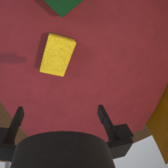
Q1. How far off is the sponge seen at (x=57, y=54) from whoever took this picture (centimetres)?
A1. 24.1

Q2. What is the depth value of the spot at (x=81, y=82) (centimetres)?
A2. 34.1

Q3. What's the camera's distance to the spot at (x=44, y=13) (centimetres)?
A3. 20.4

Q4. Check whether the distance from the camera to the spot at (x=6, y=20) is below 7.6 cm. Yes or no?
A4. no

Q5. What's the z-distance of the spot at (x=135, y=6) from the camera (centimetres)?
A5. 23.5

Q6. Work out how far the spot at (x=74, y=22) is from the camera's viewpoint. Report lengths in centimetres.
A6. 23.3

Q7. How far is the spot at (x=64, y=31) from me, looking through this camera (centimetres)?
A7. 23.9

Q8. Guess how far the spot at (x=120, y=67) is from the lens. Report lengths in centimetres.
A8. 34.3

